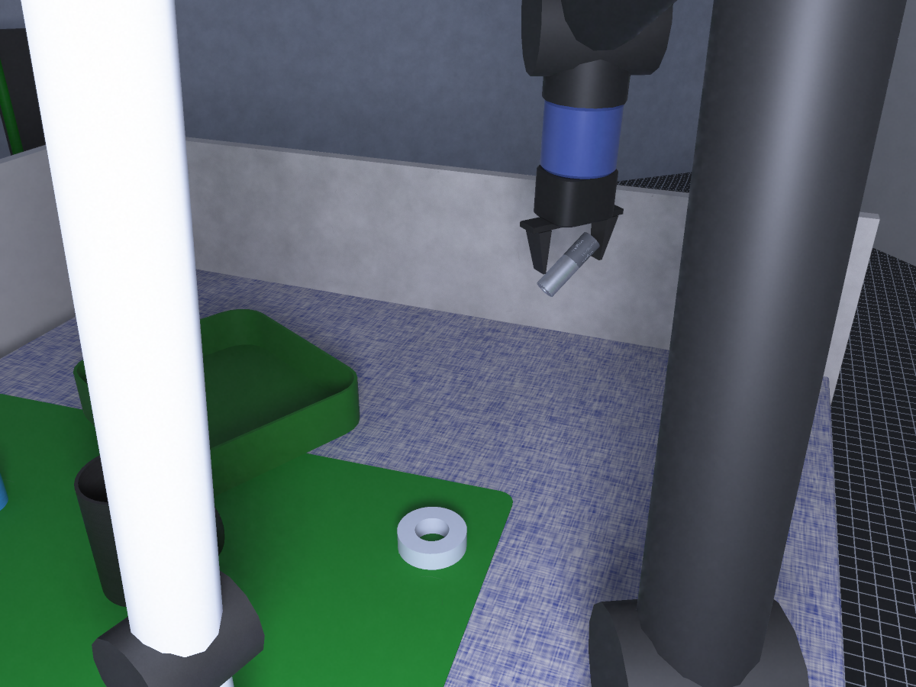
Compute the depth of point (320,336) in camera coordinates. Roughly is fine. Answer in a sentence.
From where the picture was taken, point (320,336) is about 114 cm away.

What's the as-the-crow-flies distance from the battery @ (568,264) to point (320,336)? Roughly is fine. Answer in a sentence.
The direct distance between the battery @ (568,264) and point (320,336) works out to 46 cm.

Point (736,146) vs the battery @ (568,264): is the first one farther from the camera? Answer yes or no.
No

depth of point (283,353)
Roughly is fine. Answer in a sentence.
Point (283,353) sits 106 cm from the camera.

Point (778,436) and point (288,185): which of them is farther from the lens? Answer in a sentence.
Of point (778,436) and point (288,185), the more distant from the viewpoint is point (288,185).

